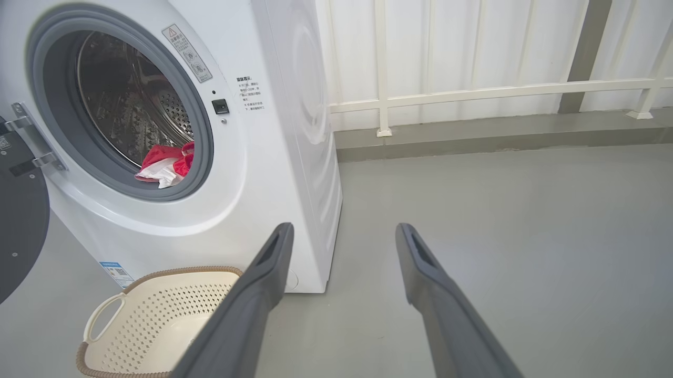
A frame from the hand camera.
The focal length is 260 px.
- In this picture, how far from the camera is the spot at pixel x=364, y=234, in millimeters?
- 762 millimeters
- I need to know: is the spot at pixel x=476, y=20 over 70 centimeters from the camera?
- yep
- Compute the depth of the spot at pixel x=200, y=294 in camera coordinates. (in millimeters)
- 573 millimeters
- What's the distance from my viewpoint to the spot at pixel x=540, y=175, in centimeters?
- 88 centimeters
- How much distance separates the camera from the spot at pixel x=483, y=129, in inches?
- 44 inches
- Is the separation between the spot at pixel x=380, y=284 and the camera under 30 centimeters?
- nope
